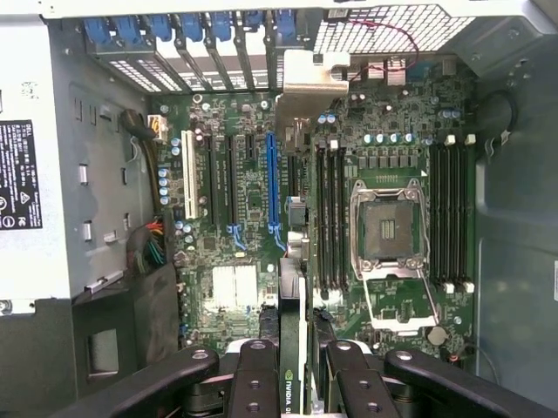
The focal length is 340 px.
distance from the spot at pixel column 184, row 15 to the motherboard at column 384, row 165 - 22.4 centimetres
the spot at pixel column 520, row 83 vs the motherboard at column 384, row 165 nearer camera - The spot at pixel column 520, row 83
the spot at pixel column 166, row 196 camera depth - 34.5 centimetres
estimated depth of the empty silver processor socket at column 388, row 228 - 35.0 centimetres
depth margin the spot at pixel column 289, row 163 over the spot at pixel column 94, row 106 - 9.9 centimetres
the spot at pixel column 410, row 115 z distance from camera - 34.3 centimetres
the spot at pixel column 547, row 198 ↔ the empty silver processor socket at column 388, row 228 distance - 13.3 centimetres
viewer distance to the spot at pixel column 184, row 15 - 21.4 centimetres
